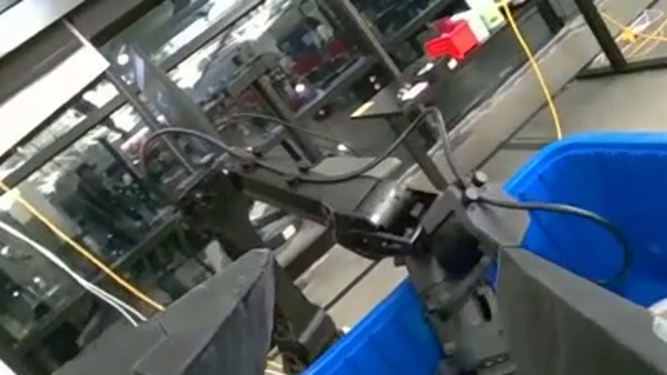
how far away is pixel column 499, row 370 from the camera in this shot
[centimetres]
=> 49 centimetres from the camera.
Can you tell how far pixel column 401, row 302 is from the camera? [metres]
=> It's 0.61 metres away.
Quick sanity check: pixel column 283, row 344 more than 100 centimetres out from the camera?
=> No.
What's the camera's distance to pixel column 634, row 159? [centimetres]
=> It's about 51 centimetres away.
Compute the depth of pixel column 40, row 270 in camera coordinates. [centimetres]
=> Close to 346 centimetres.
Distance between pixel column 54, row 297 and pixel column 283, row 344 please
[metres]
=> Best guess: 3.26 metres.
